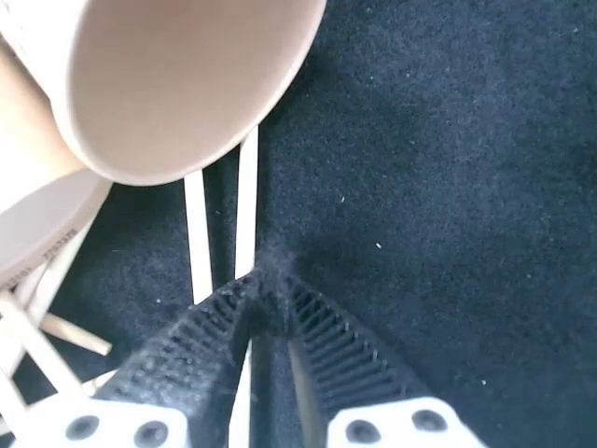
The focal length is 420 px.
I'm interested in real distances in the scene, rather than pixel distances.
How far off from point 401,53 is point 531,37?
43mm

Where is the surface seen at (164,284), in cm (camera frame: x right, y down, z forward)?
(-4.6, 2.4, 15.1)

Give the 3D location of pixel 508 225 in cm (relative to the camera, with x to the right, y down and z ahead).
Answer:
(7.3, 0.3, 14.5)

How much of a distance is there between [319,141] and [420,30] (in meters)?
0.051

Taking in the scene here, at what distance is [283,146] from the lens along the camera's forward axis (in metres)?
0.151

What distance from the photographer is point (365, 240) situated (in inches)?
5.87

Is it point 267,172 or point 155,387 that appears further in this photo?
point 267,172

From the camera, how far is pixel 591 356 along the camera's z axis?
0.143m

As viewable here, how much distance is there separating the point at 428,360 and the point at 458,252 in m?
0.039

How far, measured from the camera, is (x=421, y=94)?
146mm

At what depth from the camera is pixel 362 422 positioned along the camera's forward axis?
0.253 feet

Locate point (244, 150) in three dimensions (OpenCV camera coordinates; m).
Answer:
(-0.017, -0.023, 0.148)

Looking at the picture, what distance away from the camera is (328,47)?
14.9 centimetres

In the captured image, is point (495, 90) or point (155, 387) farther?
point (495, 90)

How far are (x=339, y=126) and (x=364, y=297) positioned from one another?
0.200 ft

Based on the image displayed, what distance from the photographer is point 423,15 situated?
0.146 meters

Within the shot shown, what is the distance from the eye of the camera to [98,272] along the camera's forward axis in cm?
15.3

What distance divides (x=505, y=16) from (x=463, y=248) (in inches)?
3.14

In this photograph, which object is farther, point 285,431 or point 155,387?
point 285,431

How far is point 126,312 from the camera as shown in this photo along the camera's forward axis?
0.152 m

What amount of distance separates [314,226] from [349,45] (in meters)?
0.065
